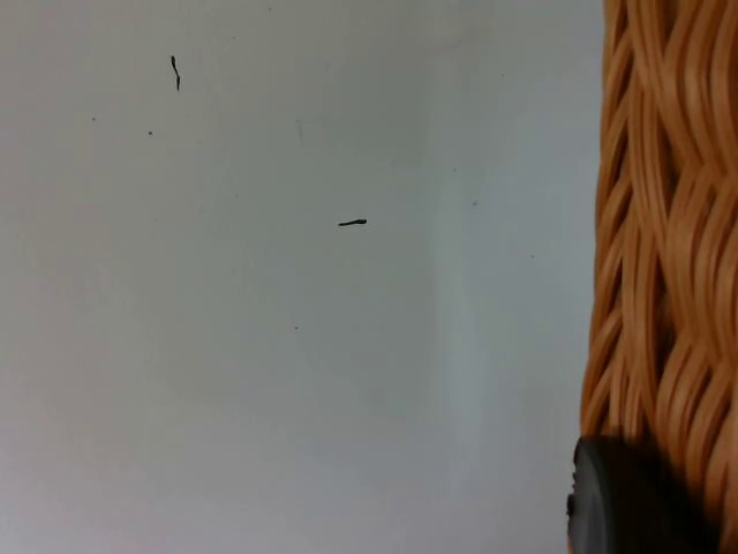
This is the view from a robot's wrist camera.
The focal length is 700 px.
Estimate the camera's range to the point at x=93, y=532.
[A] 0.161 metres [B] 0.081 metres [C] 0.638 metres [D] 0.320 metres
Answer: D
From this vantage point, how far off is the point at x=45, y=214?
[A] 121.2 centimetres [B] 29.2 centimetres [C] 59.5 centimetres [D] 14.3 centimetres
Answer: B
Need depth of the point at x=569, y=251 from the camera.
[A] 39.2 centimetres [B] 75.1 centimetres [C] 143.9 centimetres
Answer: A
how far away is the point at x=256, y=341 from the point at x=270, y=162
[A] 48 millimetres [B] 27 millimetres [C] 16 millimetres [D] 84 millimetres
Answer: D
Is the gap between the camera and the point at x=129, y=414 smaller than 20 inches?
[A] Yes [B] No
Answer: A
